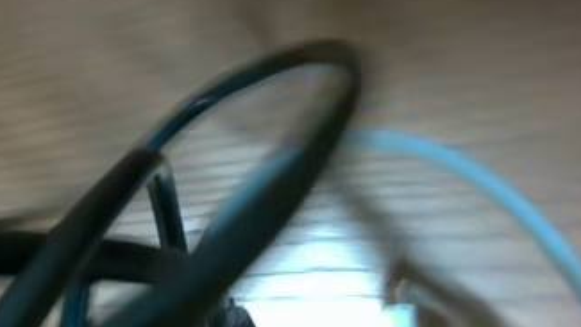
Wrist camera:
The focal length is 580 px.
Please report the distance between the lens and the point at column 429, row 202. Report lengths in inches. approx. 7 in
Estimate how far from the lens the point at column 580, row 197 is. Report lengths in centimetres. approx. 17 cm
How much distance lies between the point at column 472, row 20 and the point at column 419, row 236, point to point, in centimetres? approx. 6 cm
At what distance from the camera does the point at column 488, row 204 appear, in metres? approx. 0.17 m
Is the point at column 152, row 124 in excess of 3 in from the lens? yes
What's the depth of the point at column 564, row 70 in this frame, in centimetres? approx. 16 cm
